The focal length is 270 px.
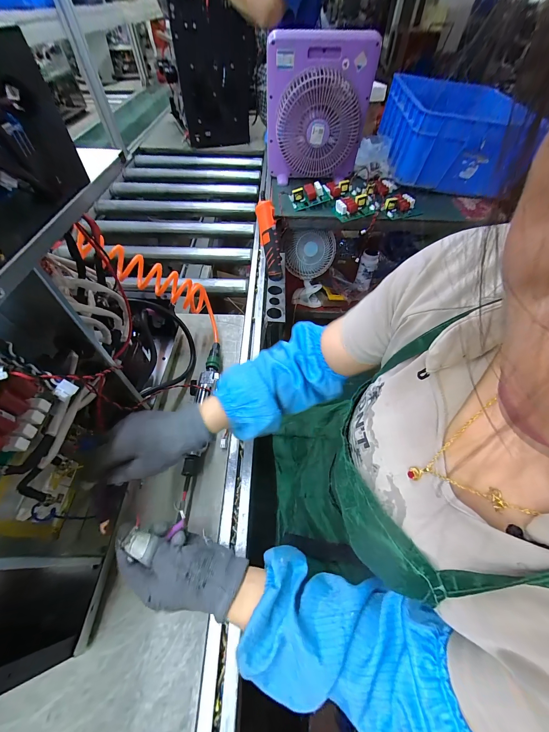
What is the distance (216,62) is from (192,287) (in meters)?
1.019

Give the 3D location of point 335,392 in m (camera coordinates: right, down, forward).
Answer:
(0.087, 0.038, 0.387)

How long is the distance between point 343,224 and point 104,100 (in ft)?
3.324

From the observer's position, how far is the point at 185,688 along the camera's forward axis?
0.995 feet

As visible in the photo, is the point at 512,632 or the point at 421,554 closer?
the point at 512,632

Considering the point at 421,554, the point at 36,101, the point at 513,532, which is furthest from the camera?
the point at 36,101

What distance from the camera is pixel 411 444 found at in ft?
0.763

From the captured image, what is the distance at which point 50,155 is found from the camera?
0.267 m

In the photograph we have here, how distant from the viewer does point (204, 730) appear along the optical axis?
0.288 metres

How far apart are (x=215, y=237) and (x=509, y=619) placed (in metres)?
1.008

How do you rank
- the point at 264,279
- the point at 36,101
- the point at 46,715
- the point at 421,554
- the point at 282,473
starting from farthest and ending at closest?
the point at 264,279
the point at 282,473
the point at 46,715
the point at 36,101
the point at 421,554

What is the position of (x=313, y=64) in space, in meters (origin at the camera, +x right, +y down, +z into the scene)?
(0.111, -0.849, 0.757)

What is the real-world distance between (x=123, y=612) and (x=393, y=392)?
0.420m

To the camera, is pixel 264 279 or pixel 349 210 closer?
pixel 264 279

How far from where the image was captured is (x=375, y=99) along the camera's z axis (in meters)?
1.634

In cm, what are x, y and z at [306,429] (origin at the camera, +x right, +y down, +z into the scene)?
(6.4, 12.7, 54.0)

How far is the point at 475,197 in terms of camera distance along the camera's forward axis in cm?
93.1

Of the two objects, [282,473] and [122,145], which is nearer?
[282,473]

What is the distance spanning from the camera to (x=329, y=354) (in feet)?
1.164

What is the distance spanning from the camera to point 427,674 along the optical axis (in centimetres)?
20.9

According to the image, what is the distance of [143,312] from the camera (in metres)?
0.503

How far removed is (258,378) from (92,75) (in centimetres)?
132.7

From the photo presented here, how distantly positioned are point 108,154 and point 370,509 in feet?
1.695
